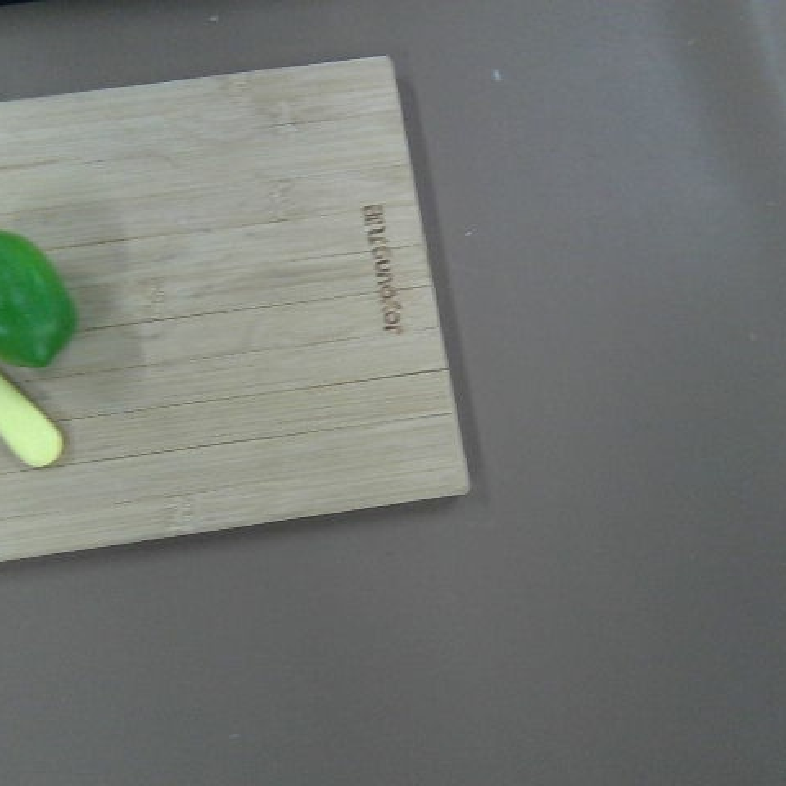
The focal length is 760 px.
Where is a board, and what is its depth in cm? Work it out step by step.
Location: (252, 375)
Endpoints: (91, 92), (153, 538)
Size in pixels = sqrt((153 - 91)**2 + (538 - 92)**2) = 450 px
Real size ~ 23.6 cm
Depth = focal length * real size / size in pixels = 760 * 23.6 / 450 = 39.9 cm
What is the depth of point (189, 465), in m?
0.38
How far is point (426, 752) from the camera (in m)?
0.38
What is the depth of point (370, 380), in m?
0.39
